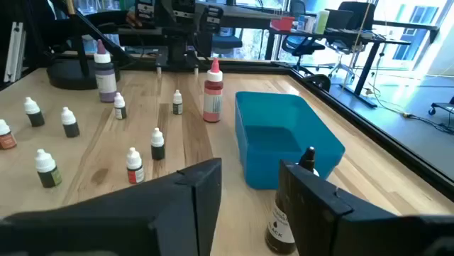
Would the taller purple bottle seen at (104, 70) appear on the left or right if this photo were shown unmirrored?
left

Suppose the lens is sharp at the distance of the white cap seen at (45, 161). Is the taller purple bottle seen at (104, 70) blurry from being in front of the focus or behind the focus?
behind the focus

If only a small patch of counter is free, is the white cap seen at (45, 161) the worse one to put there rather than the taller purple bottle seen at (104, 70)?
no

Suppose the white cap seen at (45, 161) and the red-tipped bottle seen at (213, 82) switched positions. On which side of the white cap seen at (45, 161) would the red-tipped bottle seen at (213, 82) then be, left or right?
left

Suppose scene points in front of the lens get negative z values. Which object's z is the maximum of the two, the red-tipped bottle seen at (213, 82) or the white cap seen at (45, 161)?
the white cap

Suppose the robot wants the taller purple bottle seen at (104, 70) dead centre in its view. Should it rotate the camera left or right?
left

